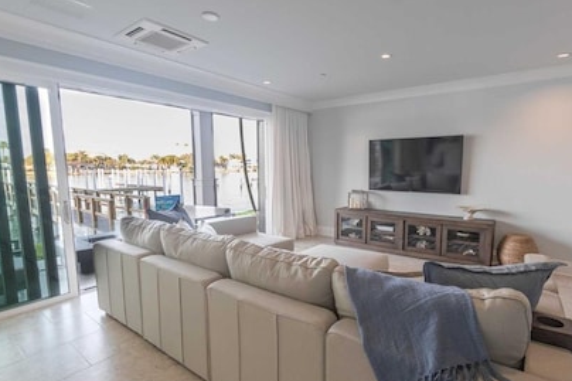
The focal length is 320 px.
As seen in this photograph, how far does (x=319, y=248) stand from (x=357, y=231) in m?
1.72

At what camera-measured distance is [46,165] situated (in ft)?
10.8

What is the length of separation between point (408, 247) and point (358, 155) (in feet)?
5.51

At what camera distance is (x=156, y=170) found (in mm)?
5212

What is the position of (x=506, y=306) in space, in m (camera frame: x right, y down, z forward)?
(0.69, 0.36, 0.91)

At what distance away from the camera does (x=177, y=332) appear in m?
2.06

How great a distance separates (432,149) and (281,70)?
226 centimetres

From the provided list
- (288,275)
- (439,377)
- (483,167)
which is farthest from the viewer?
(483,167)

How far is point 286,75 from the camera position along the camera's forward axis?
4.04 meters

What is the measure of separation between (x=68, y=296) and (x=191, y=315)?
2.16 meters

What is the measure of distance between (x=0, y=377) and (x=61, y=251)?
1411mm

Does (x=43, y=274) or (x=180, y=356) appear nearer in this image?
(x=180, y=356)

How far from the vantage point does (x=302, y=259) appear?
5.02ft

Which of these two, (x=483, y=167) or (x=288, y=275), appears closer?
(x=288, y=275)

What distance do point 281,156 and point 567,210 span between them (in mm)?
3898

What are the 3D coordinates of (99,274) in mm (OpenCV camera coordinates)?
(-1525, 715, 2903)

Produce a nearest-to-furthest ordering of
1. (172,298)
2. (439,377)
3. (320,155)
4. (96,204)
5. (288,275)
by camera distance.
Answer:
(439,377) < (288,275) < (172,298) < (96,204) < (320,155)

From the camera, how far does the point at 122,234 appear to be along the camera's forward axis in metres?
2.82

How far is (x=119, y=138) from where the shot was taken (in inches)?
184

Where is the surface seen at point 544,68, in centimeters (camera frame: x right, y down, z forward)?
(295, -138, 338)

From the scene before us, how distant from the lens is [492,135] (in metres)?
3.85

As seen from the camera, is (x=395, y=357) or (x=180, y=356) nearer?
(x=395, y=357)

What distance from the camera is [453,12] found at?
226 cm
